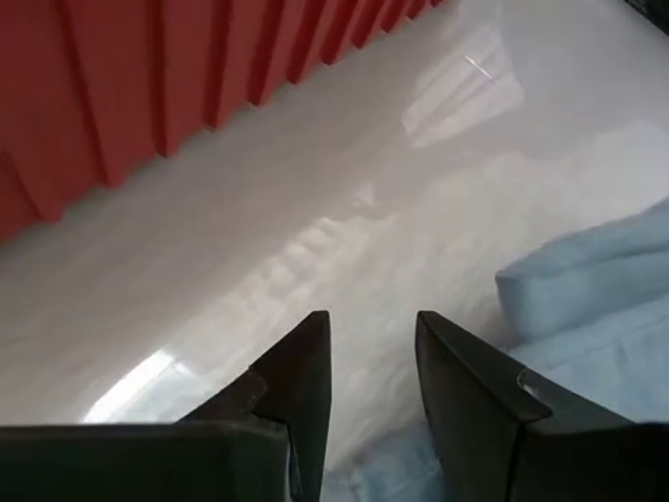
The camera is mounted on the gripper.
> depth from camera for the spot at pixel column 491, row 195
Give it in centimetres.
Roughly 31.0 cm.
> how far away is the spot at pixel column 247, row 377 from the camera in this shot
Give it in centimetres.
Its depth is about 7.1 cm.
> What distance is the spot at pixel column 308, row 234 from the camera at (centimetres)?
It's about 25.5 cm away.
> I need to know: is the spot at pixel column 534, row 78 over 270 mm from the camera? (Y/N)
Y
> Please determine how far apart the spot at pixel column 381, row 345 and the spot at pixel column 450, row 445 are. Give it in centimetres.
15.7 cm or so.
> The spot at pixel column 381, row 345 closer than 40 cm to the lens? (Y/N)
Y
